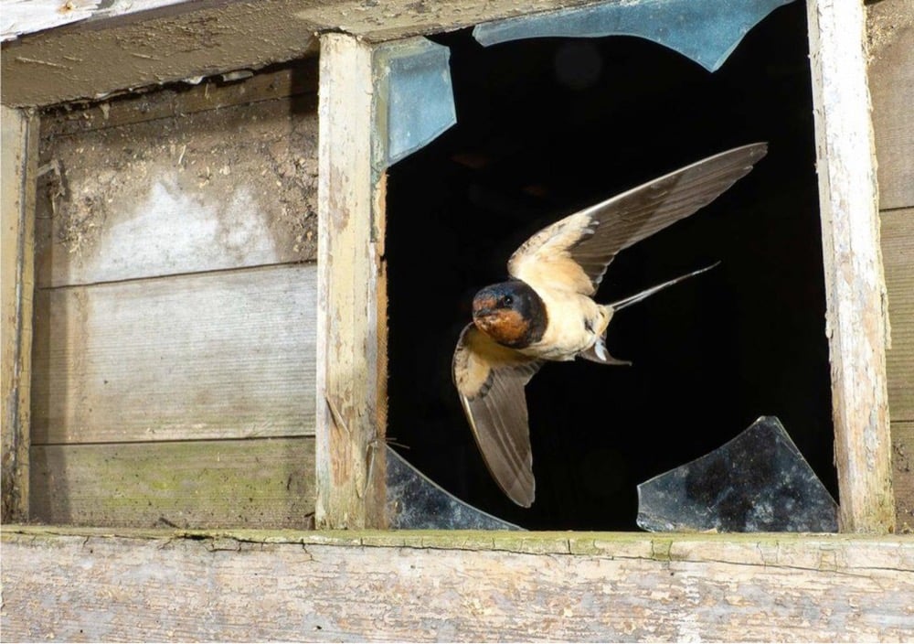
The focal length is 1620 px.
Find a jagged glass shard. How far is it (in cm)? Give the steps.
Position in the image: (741, 489)
Edge pixels: (639, 499), (820, 482)
Apparent span = √((820 - 639)² + (499 - 482)²) = 182 px
True span ≈ 8.6 cm
Distance from the camera = focal length · true span / apparent span = 1620 · 8.6 / 182 = 76.5 cm
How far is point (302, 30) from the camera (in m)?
0.847
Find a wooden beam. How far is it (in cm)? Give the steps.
Position in the image: (349, 290)
Edge pixels: (342, 34), (353, 524)
Apparent span = √((353 - 342)² + (524 - 34)²) = 490 px
True span ≈ 24.9 cm
Distance from the camera = focal length · true span / apparent span = 1620 · 24.9 / 490 = 82.3 cm
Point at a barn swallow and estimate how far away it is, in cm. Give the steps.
Position in the image: (565, 305)
Edge pixels: (469, 423), (757, 143)
Apparent span = √((757 - 469)² + (423 - 143)²) = 402 px
True span ≈ 22.8 cm
Distance from the camera = focal length · true span / apparent span = 1620 · 22.8 / 402 = 91.9 cm
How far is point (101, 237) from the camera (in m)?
0.951
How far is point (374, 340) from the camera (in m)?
0.835
